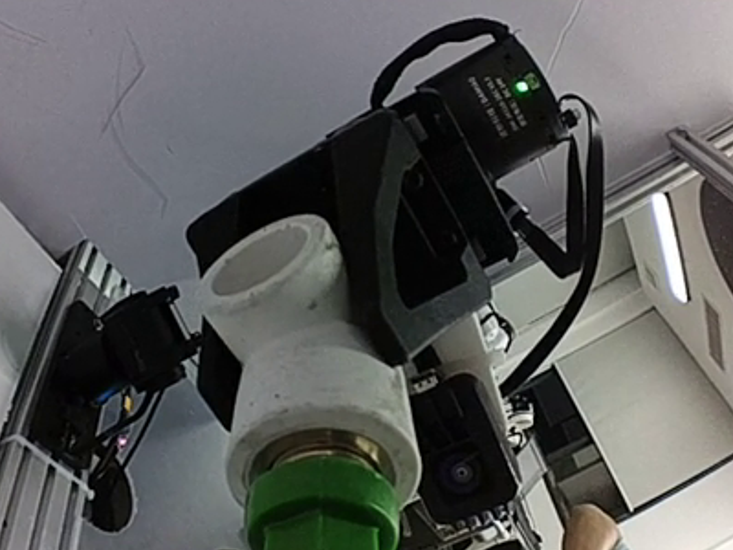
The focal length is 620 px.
Would you say point (634,506) is behind point (193,43), depth-wise, from the camera's view?
Answer:
Yes.
Could you estimate how far point (589,440) is from the camera? No need to be exact. Don't use digits.
Answer:
Five hundred forty-nine centimetres.
What's the depth to point (48,65)? No need to be exact. Don't use digits.
Answer:
Fifty-six centimetres.
Need to know the nearer one: point (52,349) or point (493,197).
Answer:
Point (493,197).
